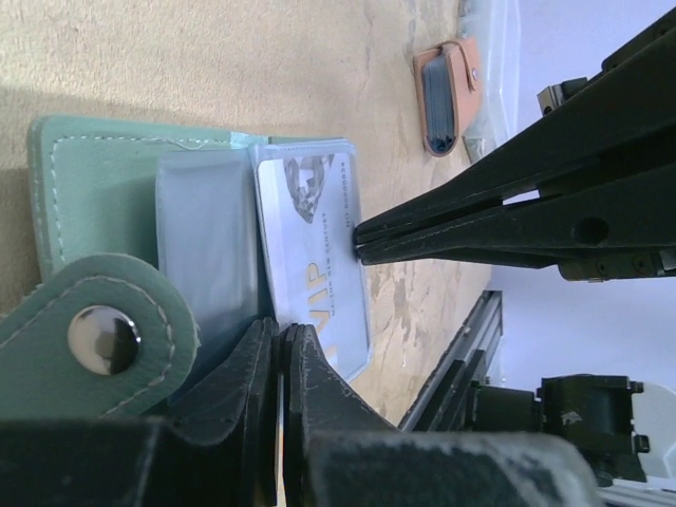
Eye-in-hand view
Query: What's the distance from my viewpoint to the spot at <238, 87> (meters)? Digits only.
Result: 0.153
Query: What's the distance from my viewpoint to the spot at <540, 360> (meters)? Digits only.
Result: 0.723
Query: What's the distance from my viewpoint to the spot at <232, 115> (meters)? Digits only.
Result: 0.151
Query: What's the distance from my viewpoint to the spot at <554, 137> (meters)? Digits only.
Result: 0.133
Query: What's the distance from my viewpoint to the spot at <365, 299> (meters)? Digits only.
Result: 0.189
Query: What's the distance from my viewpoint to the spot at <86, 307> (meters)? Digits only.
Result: 0.072
